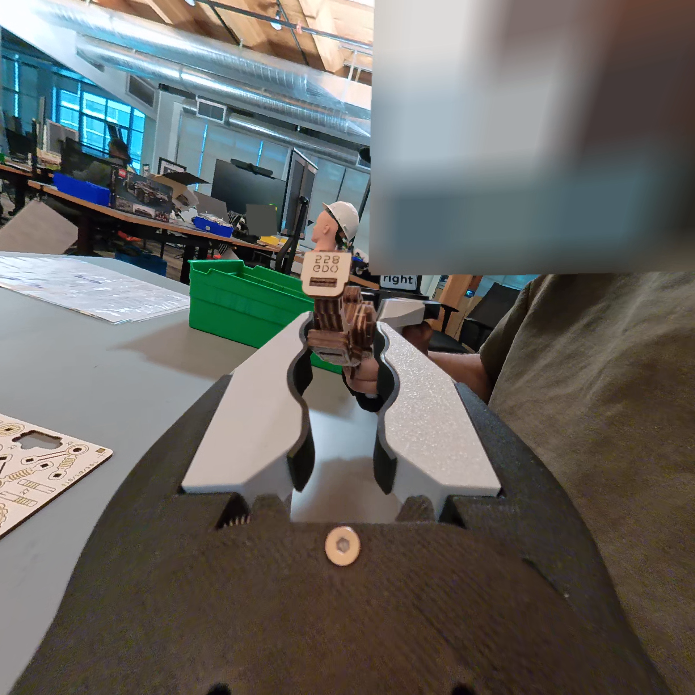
Given 200 centimetres, is the surface at (15,164) nearer the camera than that? No
Distance of the plastic sleeve located at (86,286) from the lens? Roughly is fine. Say it as you would aloud. Forty-eight centimetres
distance camera the green bin located at (240,300)
Roughly is fine. Say it as you would aloud. Forty-four centimetres
From this vantage point, how far off is the pale flat plate located at (326,276)? Roughly is fine. Say it as you would aloud. Twelve centimetres
Camera-to-surface at (253,372) range? Roughly is fine. Say it as you would aloud. Ten centimetres
